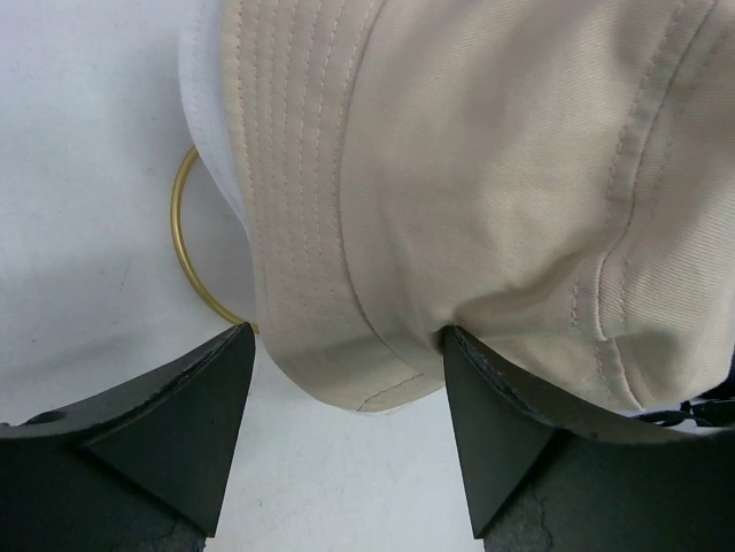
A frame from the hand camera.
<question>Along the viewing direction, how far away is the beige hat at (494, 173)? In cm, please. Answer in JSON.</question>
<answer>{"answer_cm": 12.3}</answer>
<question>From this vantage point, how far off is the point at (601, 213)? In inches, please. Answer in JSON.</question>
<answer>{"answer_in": 5.0}</answer>
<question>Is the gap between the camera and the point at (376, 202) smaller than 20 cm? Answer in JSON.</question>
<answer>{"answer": true}</answer>
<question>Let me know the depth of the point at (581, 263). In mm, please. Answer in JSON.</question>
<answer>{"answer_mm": 128}</answer>
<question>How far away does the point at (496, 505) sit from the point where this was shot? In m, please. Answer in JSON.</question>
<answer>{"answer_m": 0.089}</answer>
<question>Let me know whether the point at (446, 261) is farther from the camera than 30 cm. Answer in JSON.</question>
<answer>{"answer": false}</answer>
